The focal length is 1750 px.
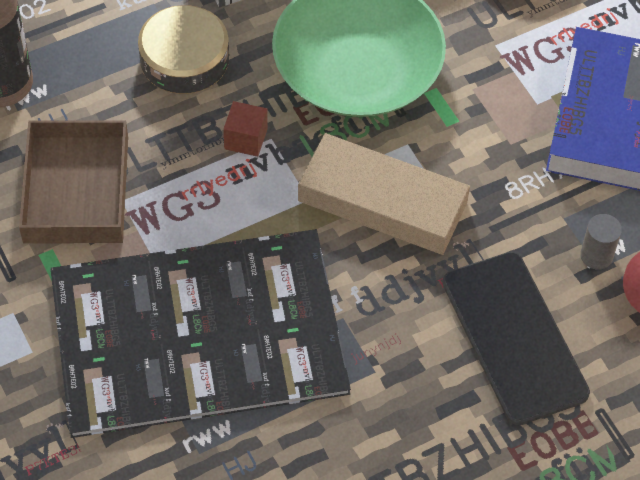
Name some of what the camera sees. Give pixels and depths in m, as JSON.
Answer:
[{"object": "cylinder", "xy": [600, 241], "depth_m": 1.521}, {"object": "tray", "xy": [74, 182], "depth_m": 1.595}]

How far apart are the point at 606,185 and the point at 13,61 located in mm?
554

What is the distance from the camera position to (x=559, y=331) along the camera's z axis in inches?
59.74

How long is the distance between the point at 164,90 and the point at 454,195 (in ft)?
0.978

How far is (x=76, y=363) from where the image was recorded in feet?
4.891

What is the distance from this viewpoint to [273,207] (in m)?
1.588

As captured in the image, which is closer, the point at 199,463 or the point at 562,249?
the point at 199,463

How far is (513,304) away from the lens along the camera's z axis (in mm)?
1530

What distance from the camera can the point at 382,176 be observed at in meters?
1.573

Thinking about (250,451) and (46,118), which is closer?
(250,451)

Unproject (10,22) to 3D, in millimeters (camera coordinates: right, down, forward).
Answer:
(-275, -193, 1555)

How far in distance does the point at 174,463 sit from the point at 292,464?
98 mm

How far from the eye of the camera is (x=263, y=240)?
155.8cm

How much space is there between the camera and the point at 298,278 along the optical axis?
153.8 cm

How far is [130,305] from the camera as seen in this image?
152.1 centimetres

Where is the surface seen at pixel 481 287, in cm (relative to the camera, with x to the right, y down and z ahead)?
(14.2, 4.2, 153.8)

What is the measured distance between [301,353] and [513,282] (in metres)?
0.200
